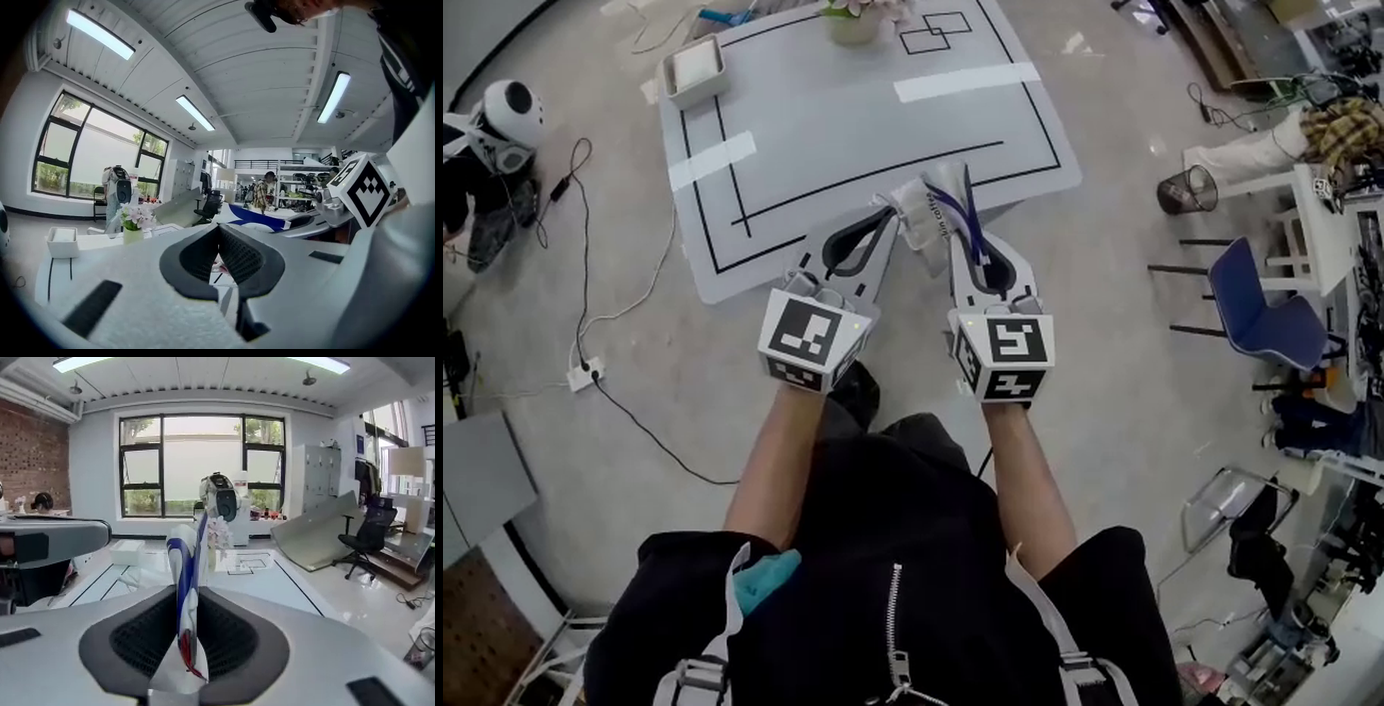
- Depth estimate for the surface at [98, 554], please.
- around 2.25 meters
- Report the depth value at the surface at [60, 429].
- around 1.85 meters
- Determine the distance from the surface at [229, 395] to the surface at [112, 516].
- around 3.32 meters
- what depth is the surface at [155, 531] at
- around 3.09 meters
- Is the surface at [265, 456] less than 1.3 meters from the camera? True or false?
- false
